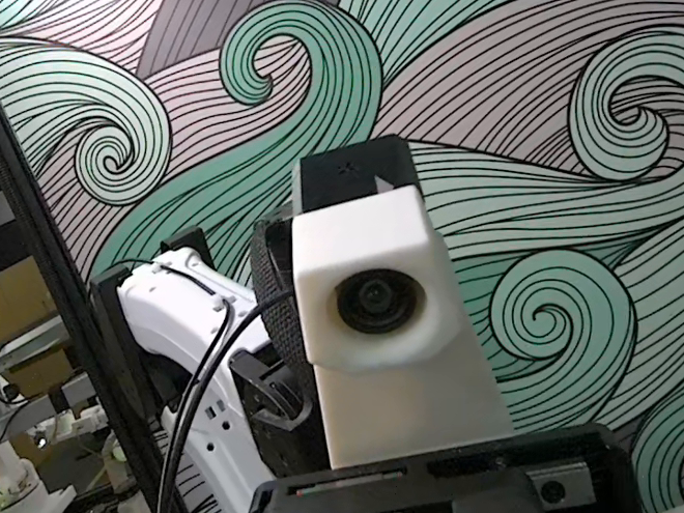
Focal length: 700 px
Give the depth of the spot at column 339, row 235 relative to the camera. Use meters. 0.176
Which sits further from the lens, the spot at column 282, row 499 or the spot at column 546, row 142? spot at column 546, row 142
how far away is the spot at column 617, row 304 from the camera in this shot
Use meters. 0.792
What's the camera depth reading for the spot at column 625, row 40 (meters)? 0.734
